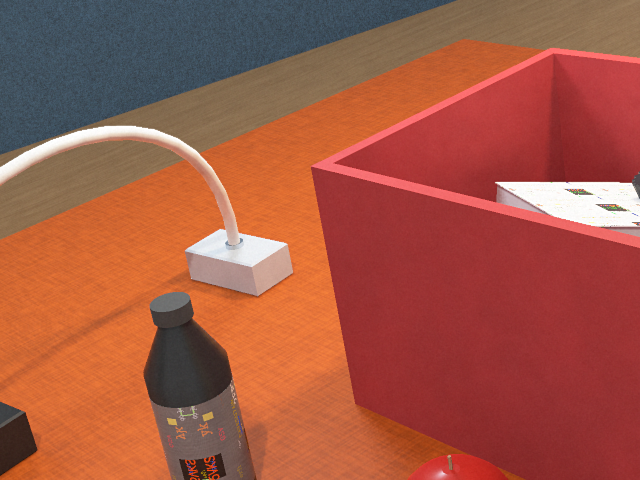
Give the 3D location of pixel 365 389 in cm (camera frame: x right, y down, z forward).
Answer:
(3.8, 12.5, 101.7)

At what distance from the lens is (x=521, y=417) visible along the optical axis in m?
0.879

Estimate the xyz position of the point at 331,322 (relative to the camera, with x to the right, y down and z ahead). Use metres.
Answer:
(0.011, 0.080, 1.176)

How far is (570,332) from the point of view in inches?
31.71

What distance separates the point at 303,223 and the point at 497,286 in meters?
0.581

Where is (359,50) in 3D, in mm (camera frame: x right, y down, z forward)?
(155, -742, 4771)

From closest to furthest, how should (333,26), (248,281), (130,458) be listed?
(130,458) < (248,281) < (333,26)

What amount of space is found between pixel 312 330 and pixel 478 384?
0.969 feet

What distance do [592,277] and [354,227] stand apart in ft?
0.735

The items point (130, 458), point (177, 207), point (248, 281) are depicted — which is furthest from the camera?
point (177, 207)

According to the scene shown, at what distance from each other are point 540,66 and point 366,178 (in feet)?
0.886

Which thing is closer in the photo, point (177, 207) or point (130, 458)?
point (130, 458)

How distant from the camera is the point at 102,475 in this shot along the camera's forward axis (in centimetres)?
100.6

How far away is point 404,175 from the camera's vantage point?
1.003m

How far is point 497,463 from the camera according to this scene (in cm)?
92.3

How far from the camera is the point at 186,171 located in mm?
1625

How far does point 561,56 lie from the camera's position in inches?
43.08

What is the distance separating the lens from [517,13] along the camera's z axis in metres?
4.862

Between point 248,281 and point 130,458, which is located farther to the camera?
point 248,281

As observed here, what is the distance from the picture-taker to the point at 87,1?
4.363 m

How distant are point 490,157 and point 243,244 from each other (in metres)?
0.322

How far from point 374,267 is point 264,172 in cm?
65.2
